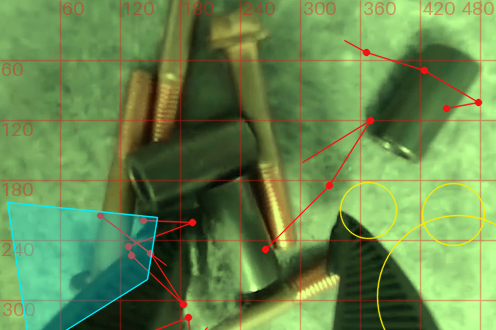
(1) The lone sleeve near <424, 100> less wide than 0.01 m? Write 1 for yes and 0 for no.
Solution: 0
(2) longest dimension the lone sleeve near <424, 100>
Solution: Roughly 0.034 m at its longest.
